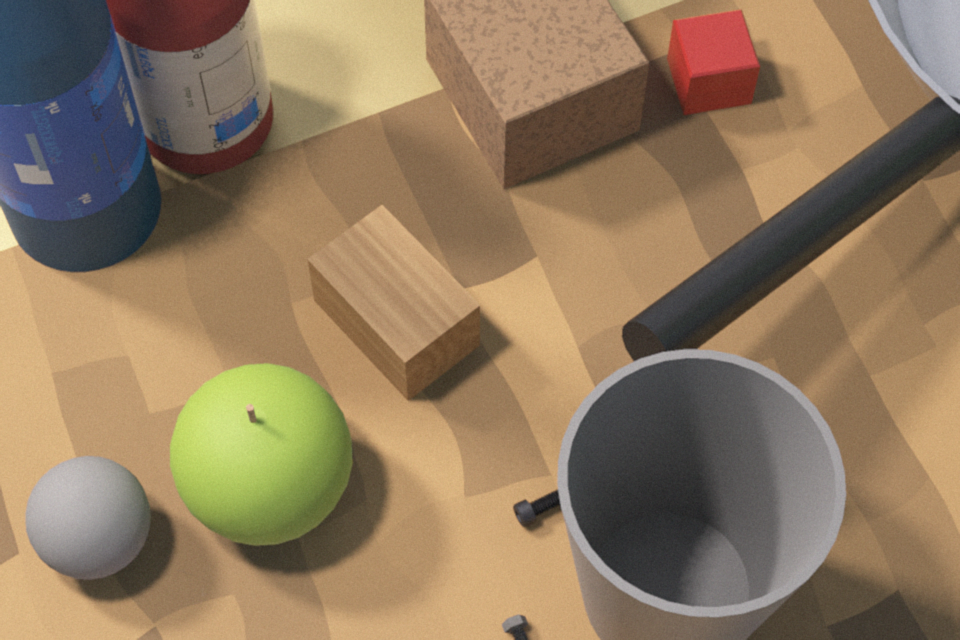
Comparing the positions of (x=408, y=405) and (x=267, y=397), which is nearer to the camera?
(x=267, y=397)

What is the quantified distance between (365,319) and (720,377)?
0.470 feet

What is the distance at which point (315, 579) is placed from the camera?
661 mm

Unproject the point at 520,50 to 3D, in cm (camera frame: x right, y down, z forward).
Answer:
(1.5, -10.2, 70.7)

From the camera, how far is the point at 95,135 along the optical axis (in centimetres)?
64.7

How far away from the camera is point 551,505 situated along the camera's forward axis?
2.190 ft

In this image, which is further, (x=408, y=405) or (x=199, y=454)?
(x=408, y=405)

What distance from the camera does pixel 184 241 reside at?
72.4 cm

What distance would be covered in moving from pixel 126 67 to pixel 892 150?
28.4 cm

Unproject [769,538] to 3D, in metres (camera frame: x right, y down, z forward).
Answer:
(0.098, 0.074, 0.632)

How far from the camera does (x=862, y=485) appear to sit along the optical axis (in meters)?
0.678

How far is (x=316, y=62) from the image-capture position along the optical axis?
2.515ft

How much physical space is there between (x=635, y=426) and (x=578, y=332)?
100 millimetres

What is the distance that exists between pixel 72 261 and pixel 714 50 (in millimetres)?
263

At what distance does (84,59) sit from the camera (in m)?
0.613

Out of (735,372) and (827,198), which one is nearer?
(735,372)

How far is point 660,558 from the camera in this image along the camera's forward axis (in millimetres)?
661

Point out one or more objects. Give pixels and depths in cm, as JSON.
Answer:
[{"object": "box", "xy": [536, 78], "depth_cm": 70.1}, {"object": "cup", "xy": [696, 496], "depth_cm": 65.6}]
